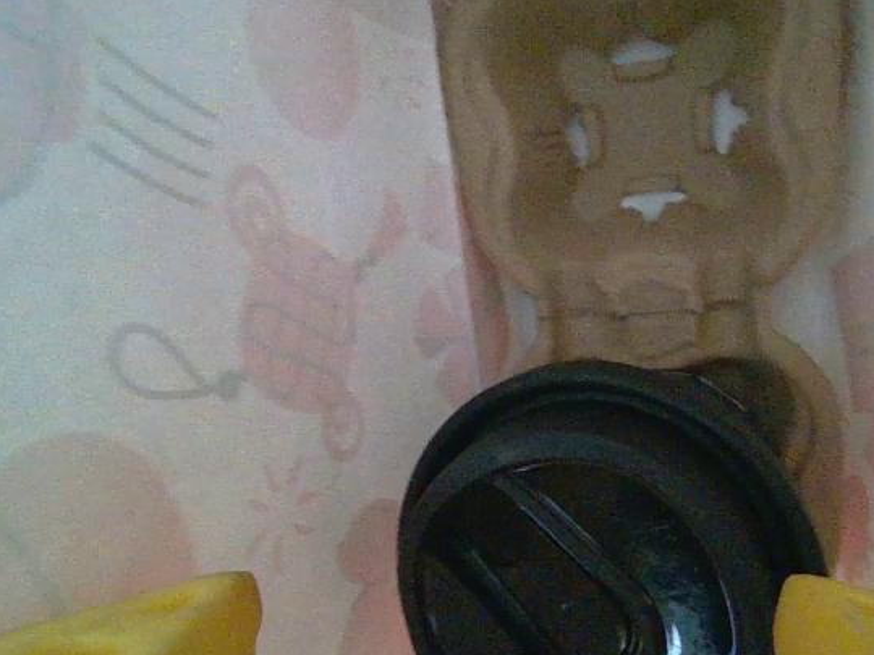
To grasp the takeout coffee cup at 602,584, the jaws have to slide right.
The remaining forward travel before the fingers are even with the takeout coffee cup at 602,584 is 3 centimetres.
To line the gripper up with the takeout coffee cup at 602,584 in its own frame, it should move 2 centimetres right and 2 centimetres down.
